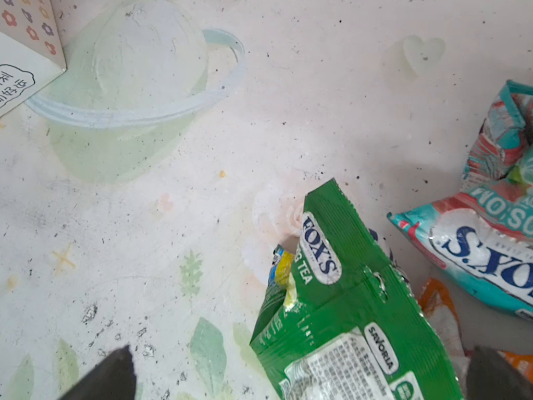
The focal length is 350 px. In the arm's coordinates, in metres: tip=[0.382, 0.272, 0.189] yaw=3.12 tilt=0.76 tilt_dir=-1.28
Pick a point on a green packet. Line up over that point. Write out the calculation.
Green packet: at (347, 346)
Going straight down, the gripper lands at: (344, 320)
Error right in the image ≈ 0.001 m
Error up in the image ≈ -0.011 m
Image right, in the arm's axes = (cos(yaw), sin(yaw)) = (cos(3.12), sin(3.12)) = (-1.000, 0.022)
Image up, in the arm's axes = (-sin(yaw), cos(yaw)) = (-0.022, -1.000)
Move = error right × image right + error up × image up = 0.001 × (-1.000, 0.022) + (-0.011) × (-0.022, -1.000) = (-0.001, 0.011) m
Target = tip + move = (0.382, 0.272) + (-0.001, 0.011) = (0.381, 0.283) m
Length of the move = √((-0.001)² + 0.011²) = 0.011 m
Lined up already (within 0.02 m)? 0.011 < 0.02, so yes
